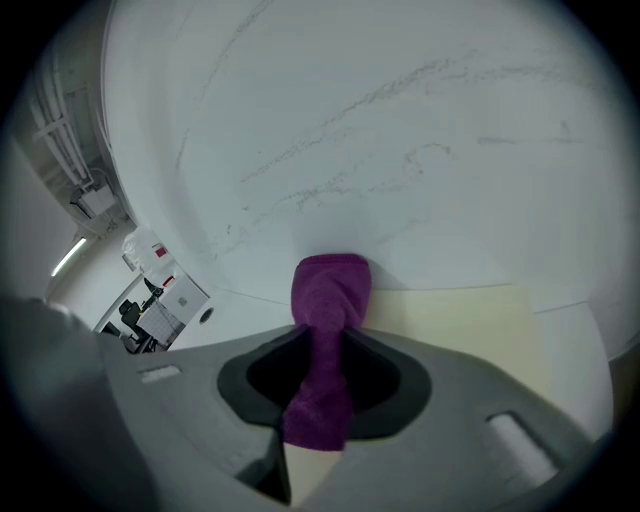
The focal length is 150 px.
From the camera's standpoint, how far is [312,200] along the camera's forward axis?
0.113 meters

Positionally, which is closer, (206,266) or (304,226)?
(304,226)

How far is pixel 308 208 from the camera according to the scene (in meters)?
0.120

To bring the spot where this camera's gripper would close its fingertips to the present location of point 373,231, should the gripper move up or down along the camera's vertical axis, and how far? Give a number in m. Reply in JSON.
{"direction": "up", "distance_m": 0.070}

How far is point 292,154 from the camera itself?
95 millimetres

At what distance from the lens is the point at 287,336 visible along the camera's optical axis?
88 millimetres

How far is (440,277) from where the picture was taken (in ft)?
0.345

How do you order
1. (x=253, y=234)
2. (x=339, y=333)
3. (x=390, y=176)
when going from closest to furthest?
(x=390, y=176) → (x=339, y=333) → (x=253, y=234)

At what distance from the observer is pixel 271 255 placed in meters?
0.191

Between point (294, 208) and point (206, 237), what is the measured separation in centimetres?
25.0

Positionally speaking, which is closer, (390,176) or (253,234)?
(390,176)

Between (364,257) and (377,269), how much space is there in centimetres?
1.7

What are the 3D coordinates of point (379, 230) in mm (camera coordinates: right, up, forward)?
(43, 17, 106)

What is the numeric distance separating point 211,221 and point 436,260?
0.293 metres

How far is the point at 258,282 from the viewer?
27.5 cm

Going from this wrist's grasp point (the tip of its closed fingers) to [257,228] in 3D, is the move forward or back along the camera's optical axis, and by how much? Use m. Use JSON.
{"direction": "forward", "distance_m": 0.061}

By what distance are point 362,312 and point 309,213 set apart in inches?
3.75

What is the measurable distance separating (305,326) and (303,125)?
0.138 m

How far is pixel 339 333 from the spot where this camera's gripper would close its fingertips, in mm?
21

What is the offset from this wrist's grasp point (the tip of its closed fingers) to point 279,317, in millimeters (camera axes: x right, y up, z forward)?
(-72, -68, 162)

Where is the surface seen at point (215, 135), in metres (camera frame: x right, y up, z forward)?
(-0.101, 0.113, 0.104)

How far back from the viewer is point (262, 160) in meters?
0.106

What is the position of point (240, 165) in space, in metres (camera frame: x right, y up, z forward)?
(-0.074, 0.082, 0.118)

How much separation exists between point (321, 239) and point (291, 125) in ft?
0.303

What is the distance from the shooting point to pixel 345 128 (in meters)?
0.071

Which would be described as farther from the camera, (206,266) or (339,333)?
(206,266)

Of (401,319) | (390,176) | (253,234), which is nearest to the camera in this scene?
(390,176)
